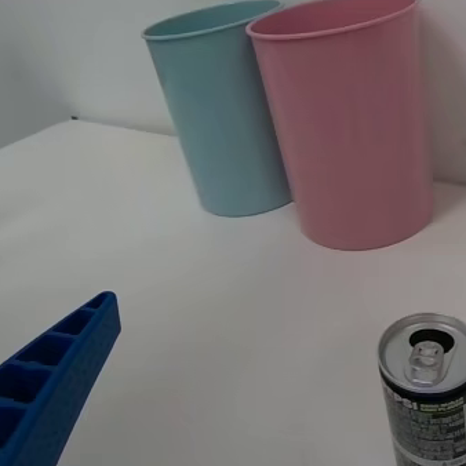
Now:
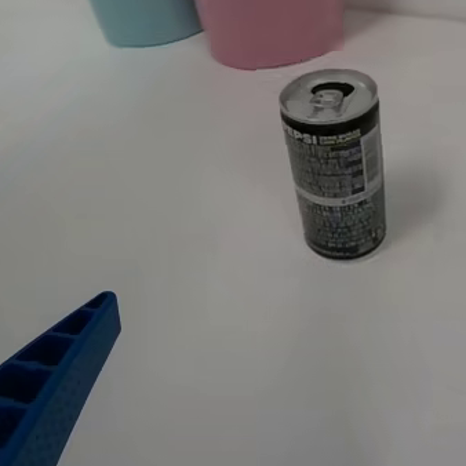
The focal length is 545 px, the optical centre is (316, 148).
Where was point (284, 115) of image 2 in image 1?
[383, 374]
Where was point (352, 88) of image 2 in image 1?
[452, 342]
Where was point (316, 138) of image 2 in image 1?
[417, 404]
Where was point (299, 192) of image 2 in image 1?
[397, 445]
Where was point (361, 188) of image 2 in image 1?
[464, 451]
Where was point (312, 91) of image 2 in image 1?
[410, 342]
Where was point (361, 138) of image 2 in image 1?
[464, 405]
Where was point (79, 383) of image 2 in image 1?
on the gripper
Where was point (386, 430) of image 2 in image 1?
out of view
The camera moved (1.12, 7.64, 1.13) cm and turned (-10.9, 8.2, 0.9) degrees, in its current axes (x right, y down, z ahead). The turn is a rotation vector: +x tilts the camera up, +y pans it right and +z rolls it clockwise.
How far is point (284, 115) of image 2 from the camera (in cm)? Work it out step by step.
Match in image 1: (383, 374)
Lens distortion: small
With the camera's turn undone = (383, 374) rotated by (10.9, -8.2, -0.9) degrees = (305, 258)
Shift in y = 258 − 115 = 143 px
Pixels from centre = 258 − 148 = 110 px
Depth = (focal length × move down − pixels from centre × move ahead) / shift = (545 × 7.64 − 110 × 1.13) / 143 = (4163.8 − 124.3) / 143 = 4039.5 / 143 = 28.2 cm
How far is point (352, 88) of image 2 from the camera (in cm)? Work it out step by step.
Match in image 1: (452, 342)
Lens distortion: small
With the camera's turn undone = (452, 342) rotated by (10.9, -8.2, -0.9) degrees = (369, 227)
Shift in y = 227 − 88 = 139 px
Pixels from centre = 227 − 148 = 79 px
Depth = (focal length × move down − pixels from centre × move ahead) / shift = (545 × 7.64 − 79 × 1.13) / 139 = (4163.8 − 89.27) / 139 = 4074.53 / 139 = 29.3 cm
